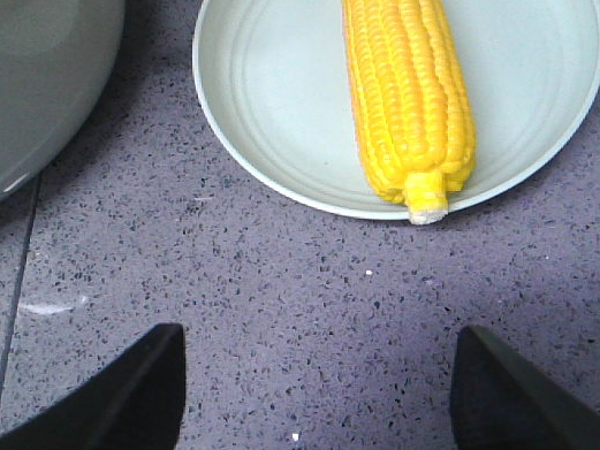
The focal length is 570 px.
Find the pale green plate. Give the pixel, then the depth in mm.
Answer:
(279,94), 290 mm

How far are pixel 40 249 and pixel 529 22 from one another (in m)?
0.267

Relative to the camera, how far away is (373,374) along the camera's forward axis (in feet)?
0.789

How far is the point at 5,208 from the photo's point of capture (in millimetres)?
297

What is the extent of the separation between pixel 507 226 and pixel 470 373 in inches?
6.40

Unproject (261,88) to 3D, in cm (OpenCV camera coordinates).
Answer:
(-1.9, -7.0, 29.2)

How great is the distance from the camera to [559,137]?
0.243 metres

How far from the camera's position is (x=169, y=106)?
0.998ft

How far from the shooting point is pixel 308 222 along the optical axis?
26.8 centimetres

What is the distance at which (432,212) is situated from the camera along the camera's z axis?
0.225 meters

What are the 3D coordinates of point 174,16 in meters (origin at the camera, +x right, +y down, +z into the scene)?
(-0.070, -0.118, 0.325)

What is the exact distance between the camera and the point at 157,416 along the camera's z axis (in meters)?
0.101

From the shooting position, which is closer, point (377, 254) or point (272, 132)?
point (377, 254)

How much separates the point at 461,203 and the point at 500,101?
0.069 meters

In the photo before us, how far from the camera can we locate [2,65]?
0.238 m

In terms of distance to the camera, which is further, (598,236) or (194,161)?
(194,161)

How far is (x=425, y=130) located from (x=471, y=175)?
0.042 metres

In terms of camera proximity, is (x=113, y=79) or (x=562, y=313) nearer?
(x=562, y=313)
